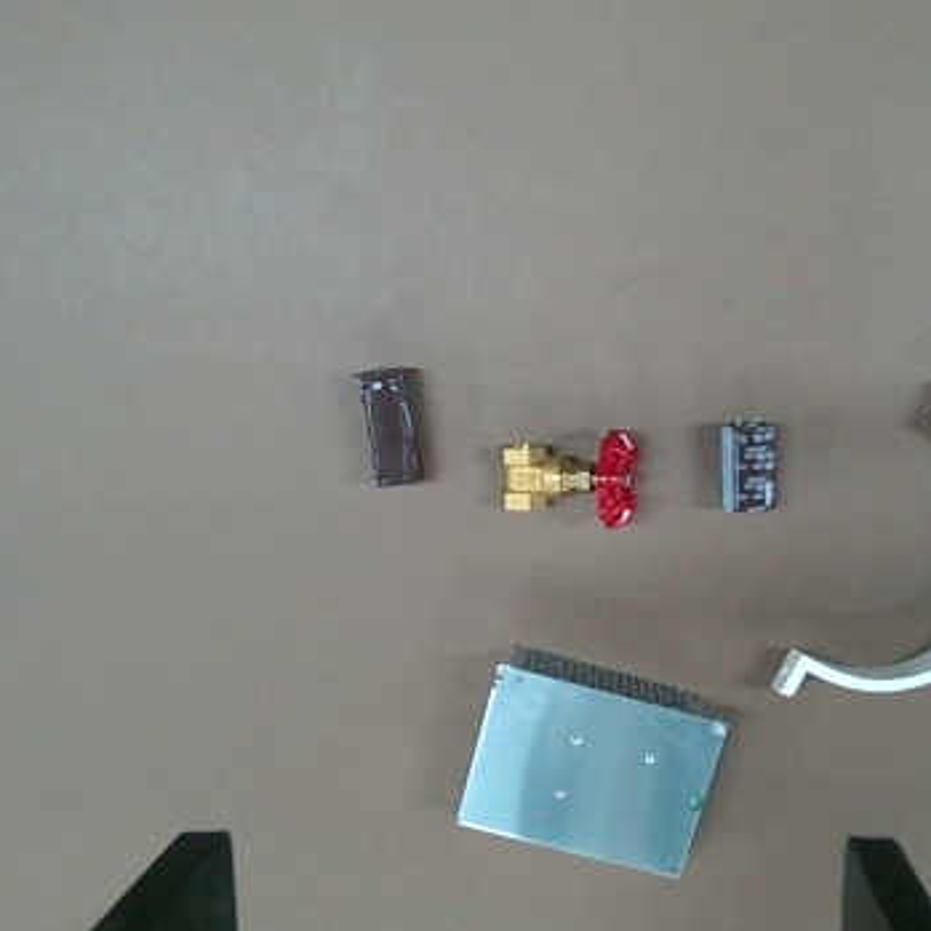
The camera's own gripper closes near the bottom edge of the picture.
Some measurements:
How far is the silver box seen at [598, 758] from me, looking through this camera in inches? Leave out the unit.
Answer:
22
